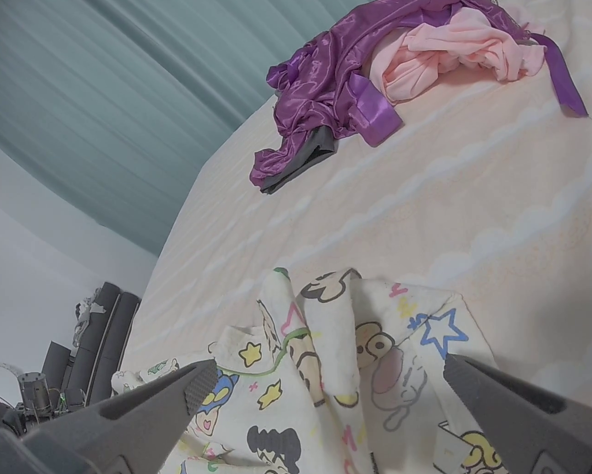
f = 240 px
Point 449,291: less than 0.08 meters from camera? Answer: No
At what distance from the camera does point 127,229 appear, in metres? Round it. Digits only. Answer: 1.98
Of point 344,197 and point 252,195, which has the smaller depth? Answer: point 344,197
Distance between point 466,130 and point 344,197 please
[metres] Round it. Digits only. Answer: 0.13
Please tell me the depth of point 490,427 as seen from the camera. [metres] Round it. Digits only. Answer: 0.04
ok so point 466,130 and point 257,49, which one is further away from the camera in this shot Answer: point 257,49
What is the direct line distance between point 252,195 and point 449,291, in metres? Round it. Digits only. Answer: 0.36
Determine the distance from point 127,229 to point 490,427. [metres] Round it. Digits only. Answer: 2.53
